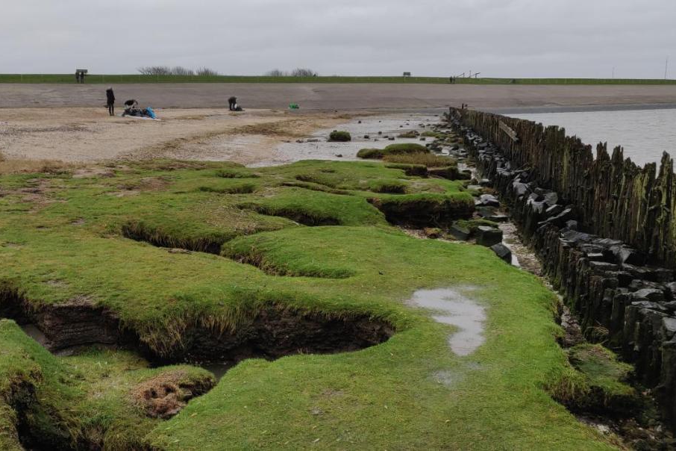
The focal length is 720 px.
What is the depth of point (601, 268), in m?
9.461
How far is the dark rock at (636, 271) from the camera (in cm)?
947.3
